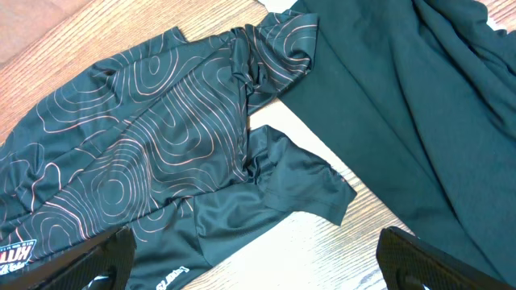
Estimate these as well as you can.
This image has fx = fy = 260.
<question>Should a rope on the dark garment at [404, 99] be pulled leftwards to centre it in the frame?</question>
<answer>Yes.</answer>
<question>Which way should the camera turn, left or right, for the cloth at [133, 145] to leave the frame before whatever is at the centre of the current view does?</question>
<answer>Right.</answer>
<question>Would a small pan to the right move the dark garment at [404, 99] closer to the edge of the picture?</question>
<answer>No.</answer>
